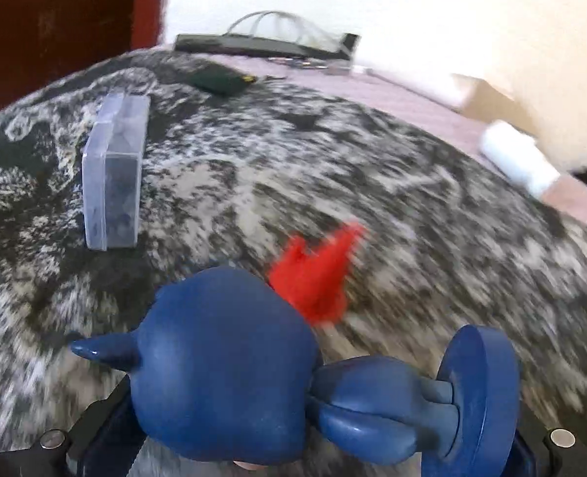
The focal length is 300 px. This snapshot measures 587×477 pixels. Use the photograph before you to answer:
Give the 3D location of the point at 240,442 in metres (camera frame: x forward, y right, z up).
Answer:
(0.061, -0.013, -0.047)

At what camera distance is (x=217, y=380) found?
6.1 centimetres

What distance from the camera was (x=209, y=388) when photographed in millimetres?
60

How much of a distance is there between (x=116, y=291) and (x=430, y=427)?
129mm

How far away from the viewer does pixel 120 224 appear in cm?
13.4

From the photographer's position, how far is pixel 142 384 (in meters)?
0.062

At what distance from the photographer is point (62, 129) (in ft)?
0.683

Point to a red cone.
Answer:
[316, 277]

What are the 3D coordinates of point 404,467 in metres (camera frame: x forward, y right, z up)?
(0.091, 0.042, -0.088)

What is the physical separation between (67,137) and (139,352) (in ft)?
0.756

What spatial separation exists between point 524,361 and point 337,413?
150 mm

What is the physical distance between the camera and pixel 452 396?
6.7cm

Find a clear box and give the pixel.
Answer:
[115, 179]

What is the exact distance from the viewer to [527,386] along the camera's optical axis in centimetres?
12.5

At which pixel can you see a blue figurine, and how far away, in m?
(232, 370), 0.063 m

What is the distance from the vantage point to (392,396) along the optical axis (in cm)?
6.2

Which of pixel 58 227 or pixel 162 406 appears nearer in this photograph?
pixel 162 406

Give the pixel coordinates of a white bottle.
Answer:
[516, 159]

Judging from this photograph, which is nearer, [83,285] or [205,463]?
[205,463]

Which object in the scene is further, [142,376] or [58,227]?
[58,227]

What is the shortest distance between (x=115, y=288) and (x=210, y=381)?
0.088 m
